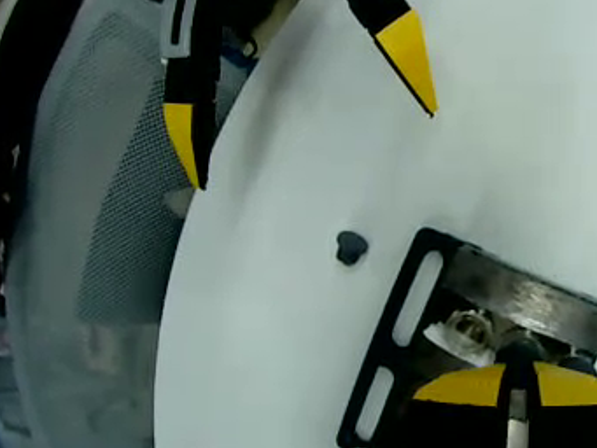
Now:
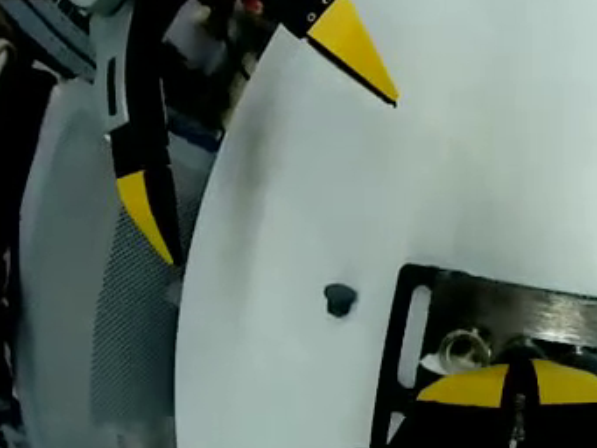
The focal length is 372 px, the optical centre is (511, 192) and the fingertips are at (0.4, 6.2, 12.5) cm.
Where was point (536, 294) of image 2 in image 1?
[541, 286]
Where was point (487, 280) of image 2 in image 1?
[498, 261]
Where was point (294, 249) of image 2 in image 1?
[311, 189]
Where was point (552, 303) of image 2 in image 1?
[555, 298]
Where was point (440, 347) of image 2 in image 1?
[446, 322]
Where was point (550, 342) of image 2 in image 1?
[549, 338]
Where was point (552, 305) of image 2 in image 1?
[555, 300]
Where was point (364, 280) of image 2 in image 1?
[377, 234]
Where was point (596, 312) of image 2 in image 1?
[595, 316]
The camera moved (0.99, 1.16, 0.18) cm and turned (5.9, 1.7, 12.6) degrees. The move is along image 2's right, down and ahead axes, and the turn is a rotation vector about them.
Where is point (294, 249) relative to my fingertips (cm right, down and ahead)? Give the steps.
In image 1: (311, 189)
Lens distortion: too large to triangulate
Estimated depth ≈ 19.7 cm
Right of the camera ≈ -13.2 cm
Down from the camera ≈ 3.5 cm
Offset = (right, down, depth) - fingertips = (-13.2, 3.5, 19.7) - (0.4, 6.2, 12.5) = (-13.6, -2.7, 7.2) cm
Between the fingers? no
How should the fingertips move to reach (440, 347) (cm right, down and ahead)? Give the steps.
In image 1: (446, 322)
Lens distortion: too large to triangulate
Estimated depth ≈ 13.8 cm
Right of the camera ≈ -2.9 cm
Down from the camera ≈ 6.2 cm
Offset = (right, down, depth) - fingertips = (-2.9, 6.2, 13.8) - (0.4, 6.2, 12.5) = (-3.3, 0.0, 1.3) cm
Between the fingers? maybe
